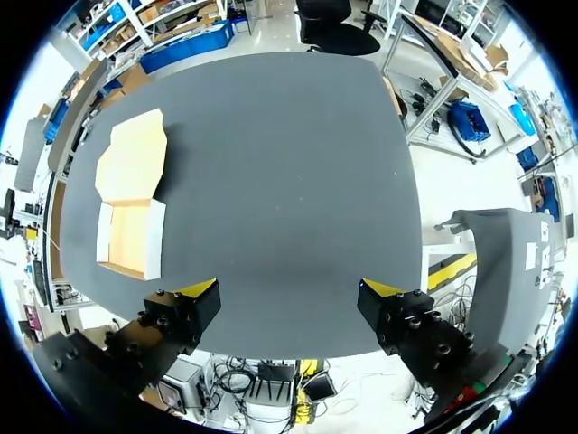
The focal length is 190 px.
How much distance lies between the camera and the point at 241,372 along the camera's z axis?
793 millimetres

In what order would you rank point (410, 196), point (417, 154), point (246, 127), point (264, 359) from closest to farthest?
1. point (264, 359)
2. point (410, 196)
3. point (246, 127)
4. point (417, 154)

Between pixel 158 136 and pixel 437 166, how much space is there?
156.1 centimetres

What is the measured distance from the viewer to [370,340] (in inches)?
9.91

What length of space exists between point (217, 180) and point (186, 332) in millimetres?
280

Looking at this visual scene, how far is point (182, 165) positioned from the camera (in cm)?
31.6

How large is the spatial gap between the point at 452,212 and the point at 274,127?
1.373 metres

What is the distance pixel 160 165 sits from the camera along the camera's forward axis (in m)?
0.258

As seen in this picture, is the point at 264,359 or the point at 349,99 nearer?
the point at 264,359

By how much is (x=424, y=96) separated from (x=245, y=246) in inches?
69.37

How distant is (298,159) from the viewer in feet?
1.008

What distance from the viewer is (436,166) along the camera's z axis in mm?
1062

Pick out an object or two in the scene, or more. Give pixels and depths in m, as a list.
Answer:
- box (129, 237): 0.294 m

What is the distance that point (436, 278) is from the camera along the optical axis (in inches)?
38.04

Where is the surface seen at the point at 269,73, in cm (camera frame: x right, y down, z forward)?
(-5.0, -33.5, 35.0)

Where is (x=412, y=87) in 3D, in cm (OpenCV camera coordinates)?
(101.9, -109.3, 107.2)

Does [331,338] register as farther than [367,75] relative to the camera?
No

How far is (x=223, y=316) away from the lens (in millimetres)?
268
